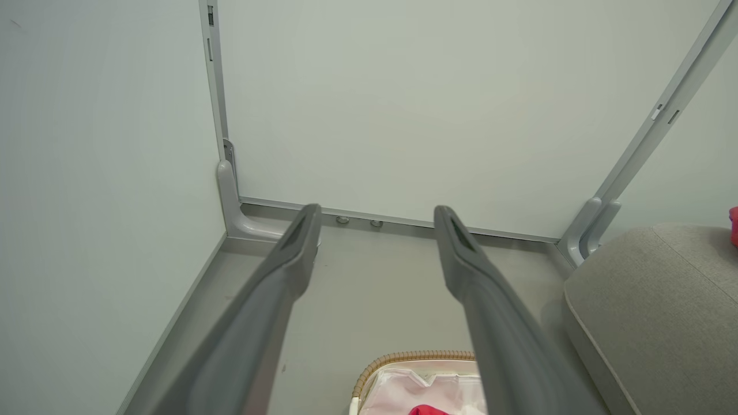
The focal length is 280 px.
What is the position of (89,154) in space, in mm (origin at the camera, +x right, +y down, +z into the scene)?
(-273, -43, 260)

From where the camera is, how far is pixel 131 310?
1.149 feet

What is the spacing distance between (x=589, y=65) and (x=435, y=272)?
0.586 m

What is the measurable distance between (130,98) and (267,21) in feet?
1.045

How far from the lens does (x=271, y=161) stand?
2.235ft

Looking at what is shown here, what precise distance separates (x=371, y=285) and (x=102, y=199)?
0.534m

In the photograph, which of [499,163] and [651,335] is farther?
[499,163]

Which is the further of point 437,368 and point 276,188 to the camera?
point 276,188

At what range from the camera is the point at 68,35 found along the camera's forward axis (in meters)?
0.217

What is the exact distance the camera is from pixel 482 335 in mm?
67

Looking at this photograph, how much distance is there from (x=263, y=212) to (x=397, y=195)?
39.3 cm

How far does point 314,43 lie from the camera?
21.22 inches

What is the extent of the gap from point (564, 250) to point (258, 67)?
94.5cm

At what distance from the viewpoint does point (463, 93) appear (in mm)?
600

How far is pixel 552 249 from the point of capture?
3.018 ft

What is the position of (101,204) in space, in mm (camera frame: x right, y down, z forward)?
(-282, 6, 283)

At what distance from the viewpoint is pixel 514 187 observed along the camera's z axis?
28.99 inches

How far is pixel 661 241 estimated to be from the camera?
18.15 inches

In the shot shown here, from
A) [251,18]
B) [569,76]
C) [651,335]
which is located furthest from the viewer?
[569,76]

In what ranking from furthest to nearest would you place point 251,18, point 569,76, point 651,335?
point 569,76 → point 251,18 → point 651,335

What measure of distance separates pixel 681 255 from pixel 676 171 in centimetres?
46.2

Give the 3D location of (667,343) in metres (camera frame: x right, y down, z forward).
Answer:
(0.448, 0.219, 0.392)

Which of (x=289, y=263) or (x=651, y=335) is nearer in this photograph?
(x=289, y=263)
